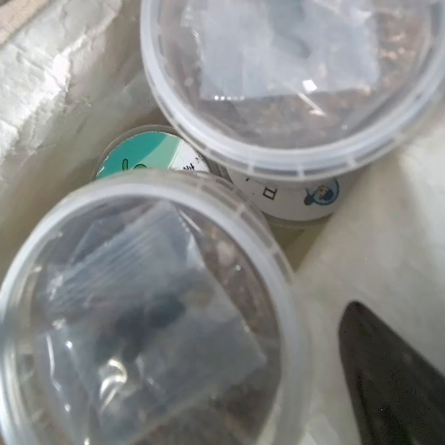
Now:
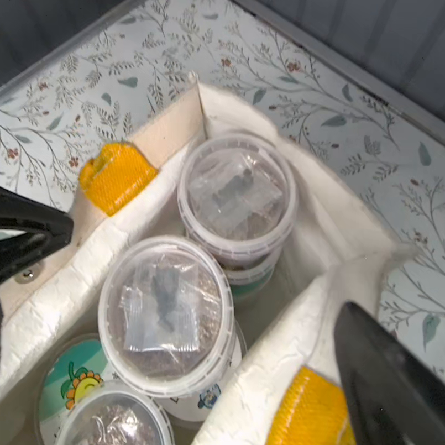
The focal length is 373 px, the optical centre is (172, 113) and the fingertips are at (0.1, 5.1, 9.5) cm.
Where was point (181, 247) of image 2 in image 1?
out of view
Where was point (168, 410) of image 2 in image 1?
[264, 210]
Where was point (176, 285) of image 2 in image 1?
out of view
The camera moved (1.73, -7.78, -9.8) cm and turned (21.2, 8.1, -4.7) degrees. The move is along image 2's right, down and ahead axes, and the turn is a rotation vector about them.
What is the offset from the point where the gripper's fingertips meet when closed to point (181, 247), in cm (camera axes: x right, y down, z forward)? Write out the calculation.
Match in image 1: out of view, so can't triangulate
Depth ≈ 19.8 cm
Right of the camera ≈ 0.4 cm
Down from the camera ≈ 6.6 cm
Offset = (right, down, depth) - fingertips = (0.4, 6.6, 19.8) - (0.1, 5.1, 9.5) = (0.3, 1.5, 10.3) cm
Between the fingers? no
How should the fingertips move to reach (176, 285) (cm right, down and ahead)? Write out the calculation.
Match in image 1: out of view, so can't triangulate
Depth ≈ 19.2 cm
Right of the camera ≈ 0.2 cm
Down from the camera ≈ 8.3 cm
Offset = (right, down, depth) - fingertips = (0.2, 8.3, 19.2) - (0.1, 5.1, 9.5) = (0.1, 3.2, 9.7) cm
Between the fingers? no
